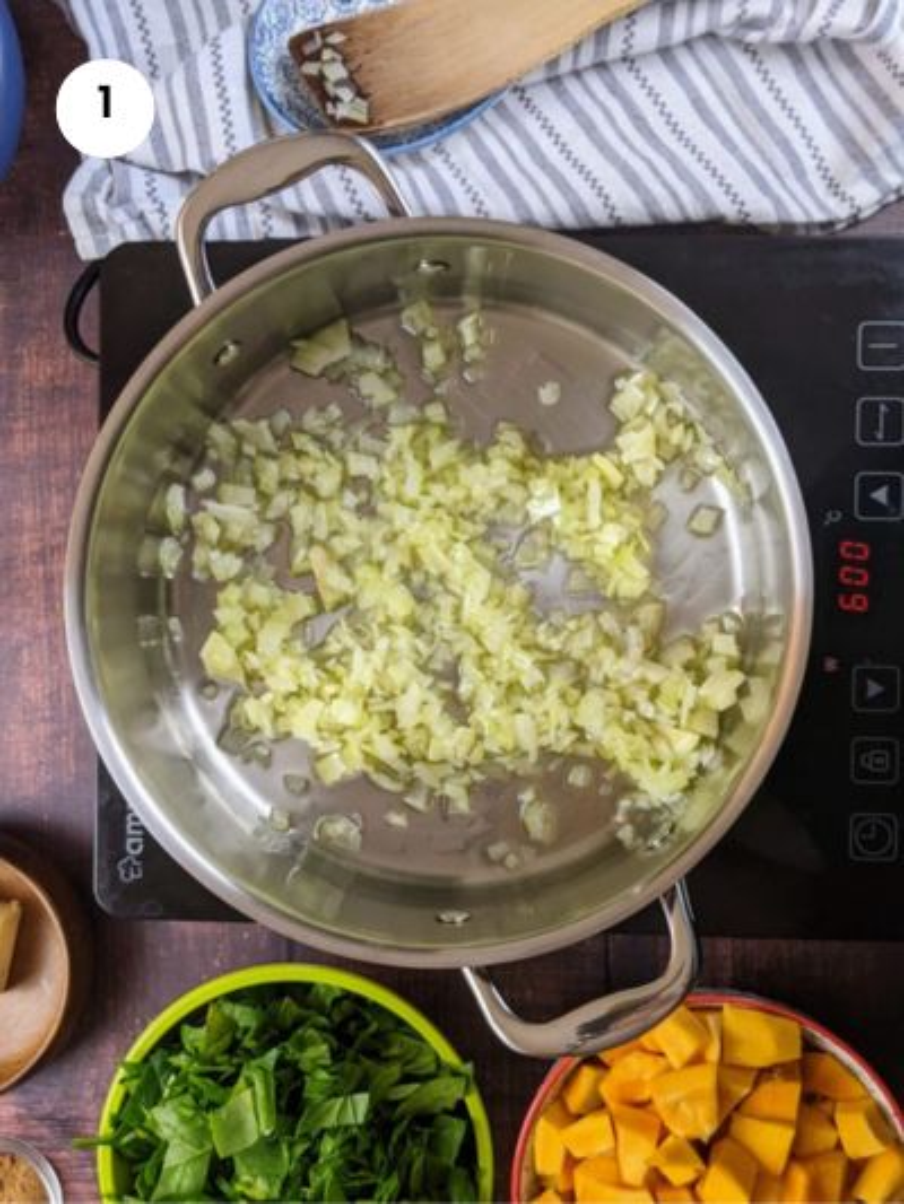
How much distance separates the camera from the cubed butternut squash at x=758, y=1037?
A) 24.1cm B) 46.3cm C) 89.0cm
C
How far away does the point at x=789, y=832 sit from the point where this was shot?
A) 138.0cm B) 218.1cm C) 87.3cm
C
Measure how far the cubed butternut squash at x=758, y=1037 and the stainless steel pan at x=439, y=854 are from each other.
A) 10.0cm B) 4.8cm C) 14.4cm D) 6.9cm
C
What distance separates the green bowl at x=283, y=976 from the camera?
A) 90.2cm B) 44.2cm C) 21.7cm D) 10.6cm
A
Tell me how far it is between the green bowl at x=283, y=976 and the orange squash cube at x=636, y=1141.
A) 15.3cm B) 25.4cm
A
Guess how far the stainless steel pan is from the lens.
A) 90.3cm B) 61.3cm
A
